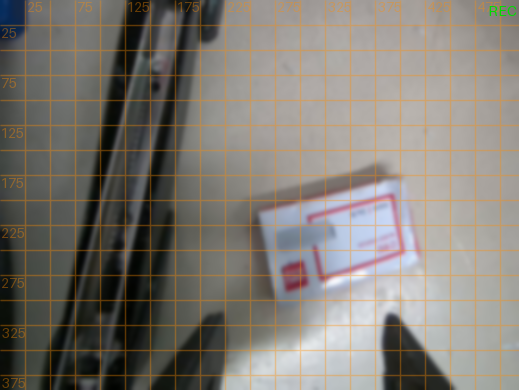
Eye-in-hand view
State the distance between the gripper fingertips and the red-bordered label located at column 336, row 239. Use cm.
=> 4.4
